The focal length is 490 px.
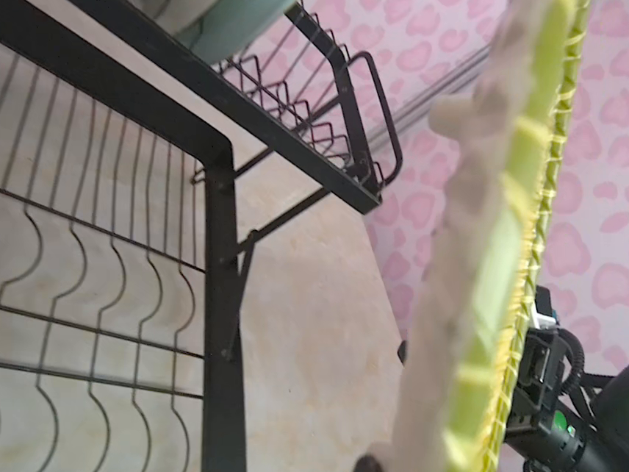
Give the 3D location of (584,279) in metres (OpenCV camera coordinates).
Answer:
(0.443, 0.066, 0.752)

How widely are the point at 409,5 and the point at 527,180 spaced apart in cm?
81.1

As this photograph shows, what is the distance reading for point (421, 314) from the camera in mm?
73

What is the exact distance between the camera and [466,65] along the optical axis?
3.008ft

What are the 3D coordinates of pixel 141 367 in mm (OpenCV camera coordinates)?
(-146, 106, 471)

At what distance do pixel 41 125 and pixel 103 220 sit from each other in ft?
0.334

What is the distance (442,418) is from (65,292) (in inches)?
17.25

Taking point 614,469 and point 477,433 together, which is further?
point 614,469

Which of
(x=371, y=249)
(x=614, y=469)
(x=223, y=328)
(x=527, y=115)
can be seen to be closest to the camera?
(x=527, y=115)

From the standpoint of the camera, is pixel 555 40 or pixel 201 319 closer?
pixel 555 40

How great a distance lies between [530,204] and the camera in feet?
0.211

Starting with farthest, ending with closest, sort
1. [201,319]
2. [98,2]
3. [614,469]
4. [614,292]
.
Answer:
1. [614,292]
2. [201,319]
3. [614,469]
4. [98,2]

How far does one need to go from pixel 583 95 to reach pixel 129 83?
71.7 centimetres

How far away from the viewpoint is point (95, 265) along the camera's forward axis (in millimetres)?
483

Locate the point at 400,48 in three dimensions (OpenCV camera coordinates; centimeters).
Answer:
(15.6, -31.5, 85.4)

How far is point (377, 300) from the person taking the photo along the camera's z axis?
2.821 feet

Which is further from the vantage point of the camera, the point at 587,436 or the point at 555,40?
the point at 587,436

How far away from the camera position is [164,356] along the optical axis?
494 millimetres

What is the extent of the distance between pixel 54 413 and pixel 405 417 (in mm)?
395

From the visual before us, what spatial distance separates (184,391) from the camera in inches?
19.31

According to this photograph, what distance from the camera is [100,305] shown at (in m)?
0.467

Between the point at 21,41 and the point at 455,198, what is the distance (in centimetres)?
53.3

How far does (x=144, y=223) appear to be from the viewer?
54.7 centimetres
